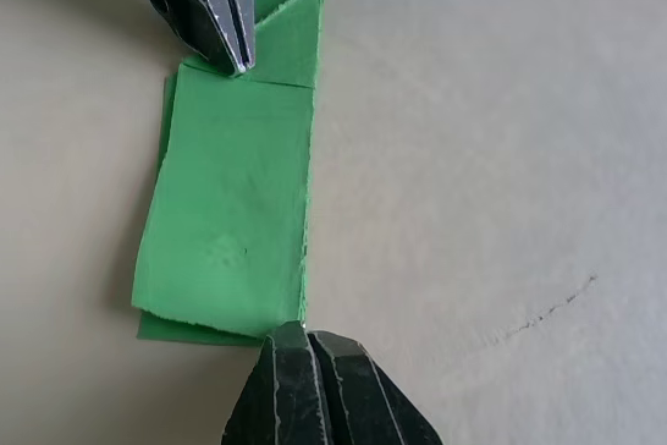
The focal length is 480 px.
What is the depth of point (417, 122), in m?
0.14
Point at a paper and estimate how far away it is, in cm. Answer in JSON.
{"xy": [220, 274], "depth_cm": 11.1}
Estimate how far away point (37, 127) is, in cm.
11.9
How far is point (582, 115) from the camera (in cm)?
14.6
